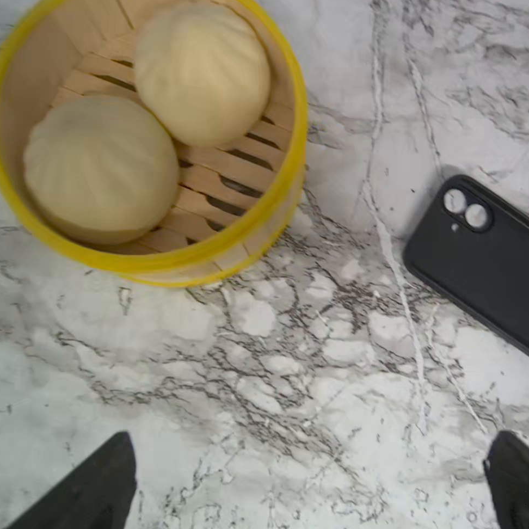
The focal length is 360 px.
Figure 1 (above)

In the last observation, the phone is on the right.
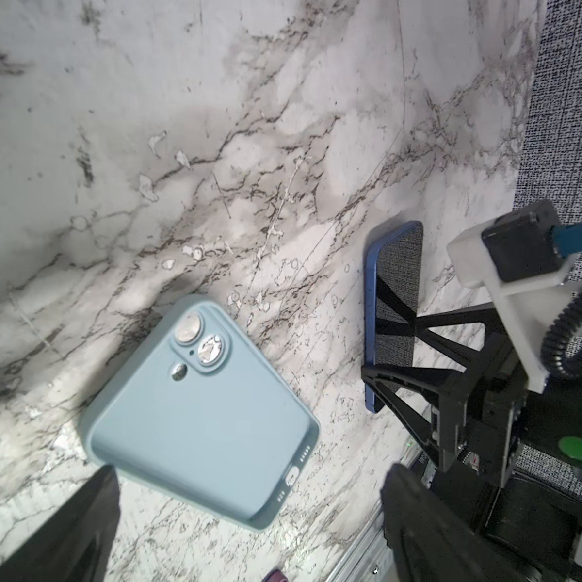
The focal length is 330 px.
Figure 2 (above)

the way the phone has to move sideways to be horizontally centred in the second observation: left.
